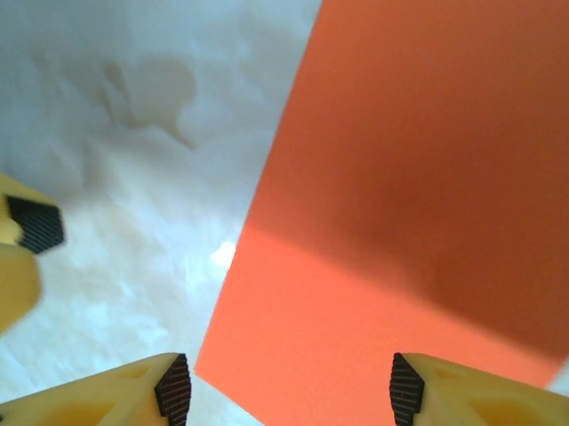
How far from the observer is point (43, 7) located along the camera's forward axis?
14.5 cm

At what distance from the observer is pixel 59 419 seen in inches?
2.67

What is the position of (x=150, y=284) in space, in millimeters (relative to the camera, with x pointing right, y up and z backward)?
(-52, -28, -153)

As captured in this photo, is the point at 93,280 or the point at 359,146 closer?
the point at 359,146

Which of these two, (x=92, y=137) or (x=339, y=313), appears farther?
(x=92, y=137)

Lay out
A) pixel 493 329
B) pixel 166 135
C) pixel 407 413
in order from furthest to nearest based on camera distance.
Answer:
pixel 166 135, pixel 493 329, pixel 407 413

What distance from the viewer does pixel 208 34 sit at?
0.121 m

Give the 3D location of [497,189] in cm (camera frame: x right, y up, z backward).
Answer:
(5.3, 0.6, -9.8)

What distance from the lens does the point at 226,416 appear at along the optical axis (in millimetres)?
152

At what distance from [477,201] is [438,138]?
1.9 cm

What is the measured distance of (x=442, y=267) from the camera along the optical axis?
0.352 feet

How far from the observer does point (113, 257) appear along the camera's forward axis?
0.519ft

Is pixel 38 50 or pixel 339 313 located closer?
pixel 339 313

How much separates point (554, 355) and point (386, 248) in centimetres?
5.0

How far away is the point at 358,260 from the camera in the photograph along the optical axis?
4.59 inches

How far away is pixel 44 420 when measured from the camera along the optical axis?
0.211 feet

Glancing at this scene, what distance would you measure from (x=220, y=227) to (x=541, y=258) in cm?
9.3

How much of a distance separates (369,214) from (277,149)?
0.033 metres

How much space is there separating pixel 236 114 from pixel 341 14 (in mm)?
41

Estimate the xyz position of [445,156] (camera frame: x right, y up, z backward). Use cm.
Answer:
(4.1, 1.4, -10.1)

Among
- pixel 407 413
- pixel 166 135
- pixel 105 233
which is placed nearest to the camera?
pixel 407 413

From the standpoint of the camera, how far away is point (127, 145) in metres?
0.143

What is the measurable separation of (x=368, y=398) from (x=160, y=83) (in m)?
0.122
